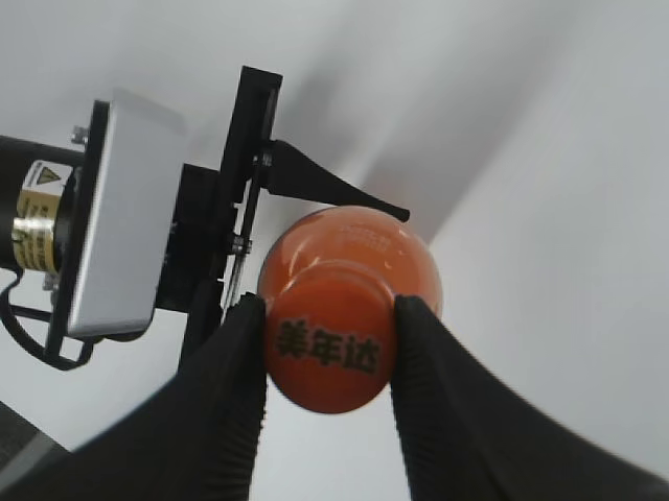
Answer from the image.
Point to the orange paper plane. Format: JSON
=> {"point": null}
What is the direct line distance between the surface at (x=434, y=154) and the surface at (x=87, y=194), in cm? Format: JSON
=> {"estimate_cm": 23.8}
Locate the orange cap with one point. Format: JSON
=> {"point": [329, 351]}
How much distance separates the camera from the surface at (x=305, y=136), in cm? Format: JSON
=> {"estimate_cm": 35.1}
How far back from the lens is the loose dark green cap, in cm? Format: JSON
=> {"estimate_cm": null}
